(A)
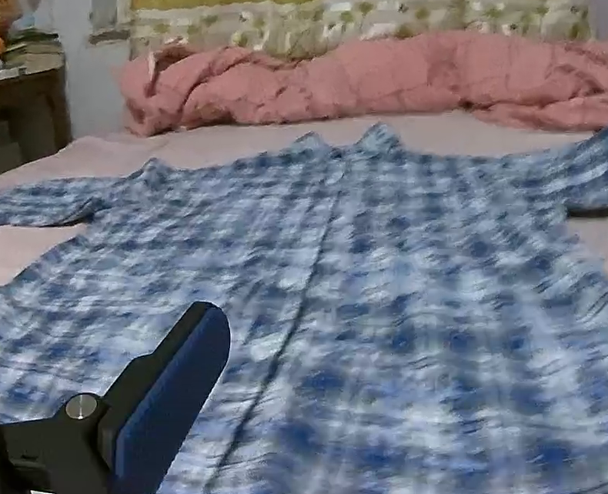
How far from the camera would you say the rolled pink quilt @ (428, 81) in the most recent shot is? 114.8 centimeters
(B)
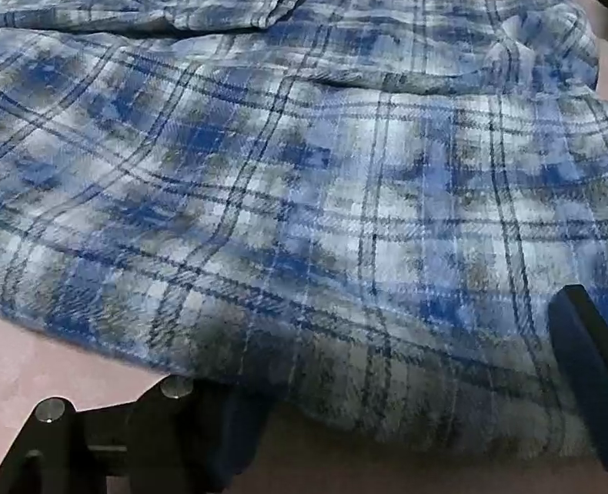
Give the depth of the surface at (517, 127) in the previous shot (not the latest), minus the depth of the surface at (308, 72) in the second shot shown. 72.6 centimeters
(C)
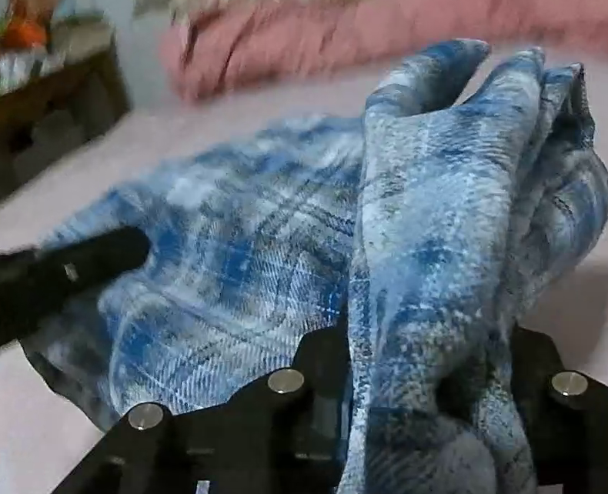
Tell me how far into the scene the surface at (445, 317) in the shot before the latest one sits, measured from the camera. 11.7 centimeters
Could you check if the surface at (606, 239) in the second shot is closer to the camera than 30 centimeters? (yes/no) Yes
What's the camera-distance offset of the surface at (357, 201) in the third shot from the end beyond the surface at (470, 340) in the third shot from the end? 31.1 centimeters
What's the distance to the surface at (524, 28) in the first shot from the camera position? 124.7 centimeters
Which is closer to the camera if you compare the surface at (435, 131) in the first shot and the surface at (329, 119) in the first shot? The surface at (435, 131) in the first shot
